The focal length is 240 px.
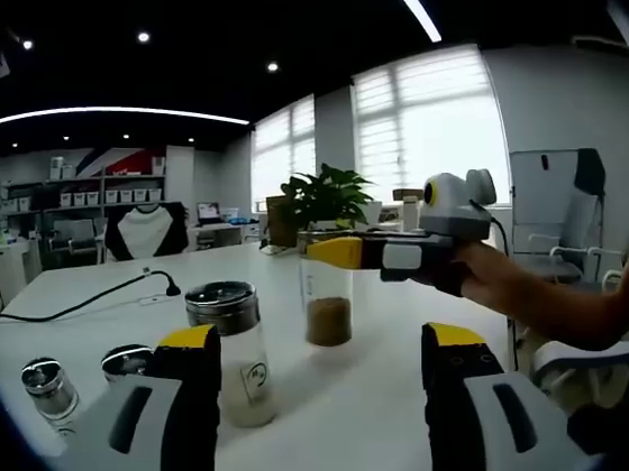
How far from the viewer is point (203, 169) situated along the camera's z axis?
15.939 ft

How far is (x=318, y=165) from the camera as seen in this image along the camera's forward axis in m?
3.073

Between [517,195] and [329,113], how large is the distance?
96.53 inches

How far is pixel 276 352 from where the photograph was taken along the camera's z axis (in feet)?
0.885

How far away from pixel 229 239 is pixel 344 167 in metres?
1.833

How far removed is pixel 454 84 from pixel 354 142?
1.388 metres

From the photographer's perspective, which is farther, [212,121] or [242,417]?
[212,121]

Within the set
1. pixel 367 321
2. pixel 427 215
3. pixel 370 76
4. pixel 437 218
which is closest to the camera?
pixel 437 218

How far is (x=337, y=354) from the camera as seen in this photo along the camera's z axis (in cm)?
26.1

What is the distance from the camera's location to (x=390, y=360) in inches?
9.30

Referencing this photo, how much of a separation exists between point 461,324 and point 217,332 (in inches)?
12.93

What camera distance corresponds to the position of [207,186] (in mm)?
4922

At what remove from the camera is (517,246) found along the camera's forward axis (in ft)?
4.486

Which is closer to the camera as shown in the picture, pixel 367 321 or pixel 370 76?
pixel 367 321

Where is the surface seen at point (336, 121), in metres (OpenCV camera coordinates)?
(0.275, -1.466, 2.785)

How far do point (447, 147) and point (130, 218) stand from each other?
259.1cm

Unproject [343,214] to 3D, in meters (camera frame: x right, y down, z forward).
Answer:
(0.117, -0.085, 0.958)

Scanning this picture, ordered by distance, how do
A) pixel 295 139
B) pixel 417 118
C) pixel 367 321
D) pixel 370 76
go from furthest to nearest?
1. pixel 295 139
2. pixel 370 76
3. pixel 417 118
4. pixel 367 321

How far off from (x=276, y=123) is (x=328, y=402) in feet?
13.558

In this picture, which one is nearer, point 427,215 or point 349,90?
point 427,215

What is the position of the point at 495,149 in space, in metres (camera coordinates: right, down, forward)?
(1.683, -0.780, 1.605)

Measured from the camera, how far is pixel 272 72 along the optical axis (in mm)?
2759

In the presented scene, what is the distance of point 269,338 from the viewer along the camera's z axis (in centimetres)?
30.6
